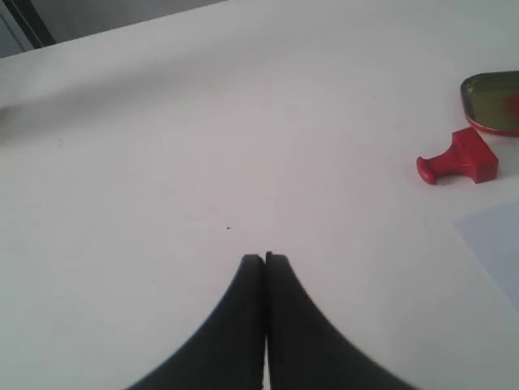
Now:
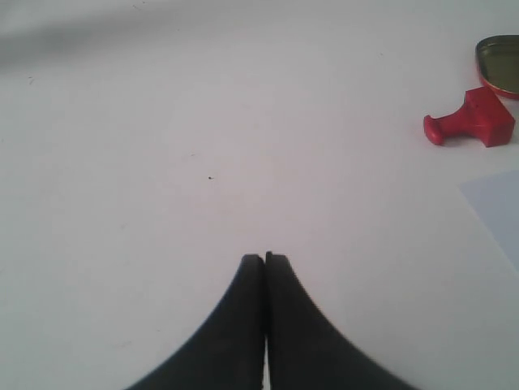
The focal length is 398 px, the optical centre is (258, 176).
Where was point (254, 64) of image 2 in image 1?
[259, 115]
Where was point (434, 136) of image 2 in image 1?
[426, 176]
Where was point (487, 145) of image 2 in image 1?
[476, 182]
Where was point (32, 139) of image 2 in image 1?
[65, 201]
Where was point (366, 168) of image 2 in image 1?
[366, 210]
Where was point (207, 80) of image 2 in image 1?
[217, 134]
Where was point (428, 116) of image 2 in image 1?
[420, 158]
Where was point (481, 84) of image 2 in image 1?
[467, 124]
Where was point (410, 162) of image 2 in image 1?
[407, 202]
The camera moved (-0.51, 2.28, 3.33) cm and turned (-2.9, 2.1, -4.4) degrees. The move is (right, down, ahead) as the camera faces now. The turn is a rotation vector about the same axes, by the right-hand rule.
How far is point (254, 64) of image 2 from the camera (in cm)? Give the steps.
In image 1: (259, 115)
Lens distortion: small
Without the rotation = (259, 115) rotated by (2.9, -2.1, 4.4) degrees = (250, 94)
Shift in y = 94 - 64 = 30 px
Pixels from centre = 94 - 176 = -82 px
Depth = (focal length * move down - pixels from centre * move ahead) / shift = (398 * 2.28 - (-82) * 3.33) / 30 = (907.44 - (-273.06)) / 30 = 1180.5 / 30 = 39.4 cm
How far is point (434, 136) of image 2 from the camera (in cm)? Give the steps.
In image 1: (426, 176)
Lens distortion: small
Without the rotation = (426, 176) rotated by (2.9, -2.1, 4.4) degrees = (409, 168)
Shift in y = 168 - 136 = 32 px
Pixels from centre = 168 - 176 = -8 px
Depth = (focal length * move down - pixels from centre * move ahead) / shift = (398 * 2.28 - (-8) * 3.33) / 32 = (907.44 - (-26.64)) / 32 = 934.08 / 32 = 29.2 cm
